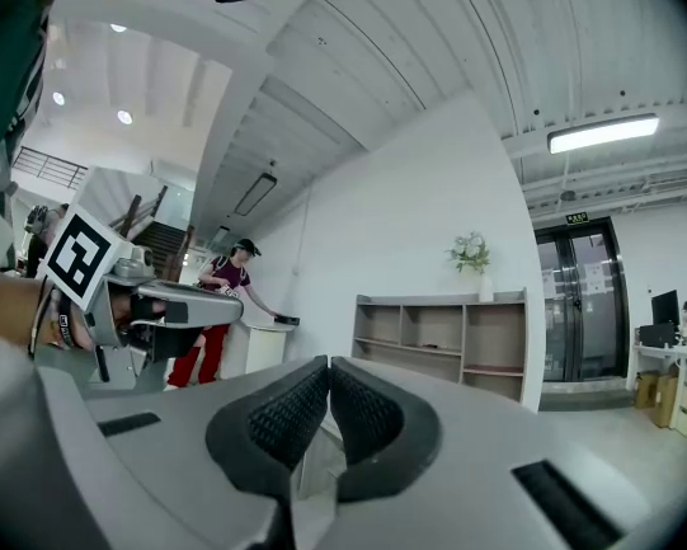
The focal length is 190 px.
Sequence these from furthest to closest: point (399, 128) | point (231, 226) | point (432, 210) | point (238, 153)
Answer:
point (231, 226) → point (238, 153) → point (399, 128) → point (432, 210)

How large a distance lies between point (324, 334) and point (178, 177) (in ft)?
16.372

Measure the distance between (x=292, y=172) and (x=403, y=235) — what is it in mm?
1776

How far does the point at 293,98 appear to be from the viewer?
127.9 cm

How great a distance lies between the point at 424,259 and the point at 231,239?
4.700 meters

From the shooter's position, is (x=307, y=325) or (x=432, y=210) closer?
(x=432, y=210)

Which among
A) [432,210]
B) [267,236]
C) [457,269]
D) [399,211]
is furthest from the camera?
[267,236]

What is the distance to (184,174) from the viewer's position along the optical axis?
3204 mm

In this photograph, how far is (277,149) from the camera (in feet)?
6.086

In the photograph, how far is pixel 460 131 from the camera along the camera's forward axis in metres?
1.033

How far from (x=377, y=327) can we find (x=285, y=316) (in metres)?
1.014

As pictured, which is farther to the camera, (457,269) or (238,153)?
(238,153)

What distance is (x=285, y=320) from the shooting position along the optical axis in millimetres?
1795

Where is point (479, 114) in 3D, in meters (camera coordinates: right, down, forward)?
(0.978, -1.083, 0.931)

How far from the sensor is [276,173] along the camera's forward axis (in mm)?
2229

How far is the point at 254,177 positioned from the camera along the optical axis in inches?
90.52

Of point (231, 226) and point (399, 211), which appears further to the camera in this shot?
point (231, 226)

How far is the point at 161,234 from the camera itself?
383.9 cm

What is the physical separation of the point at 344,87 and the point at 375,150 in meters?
0.635

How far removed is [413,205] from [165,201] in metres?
6.603

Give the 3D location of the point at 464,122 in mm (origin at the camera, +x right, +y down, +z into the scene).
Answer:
(885, -1056, 1012)

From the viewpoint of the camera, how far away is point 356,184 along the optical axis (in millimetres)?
1682

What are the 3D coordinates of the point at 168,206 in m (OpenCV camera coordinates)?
(-5.169, -1.960, 4.144)
